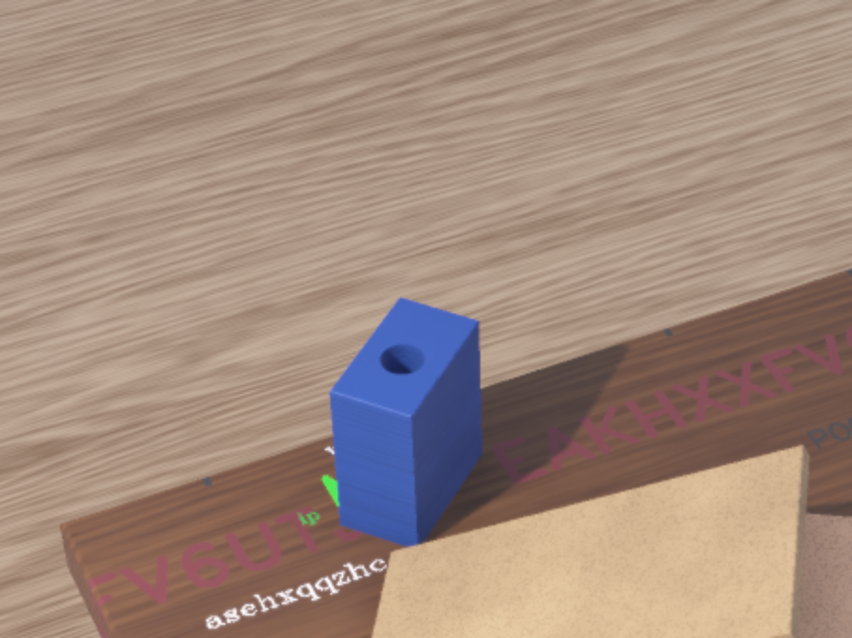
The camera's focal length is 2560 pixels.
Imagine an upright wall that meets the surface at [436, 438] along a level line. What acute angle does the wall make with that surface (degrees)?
0 degrees
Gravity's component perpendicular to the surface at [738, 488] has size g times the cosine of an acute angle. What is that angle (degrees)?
26 degrees
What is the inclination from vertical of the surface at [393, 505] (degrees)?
0 degrees
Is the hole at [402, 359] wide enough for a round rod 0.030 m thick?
no
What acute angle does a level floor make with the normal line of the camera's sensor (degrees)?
41 degrees
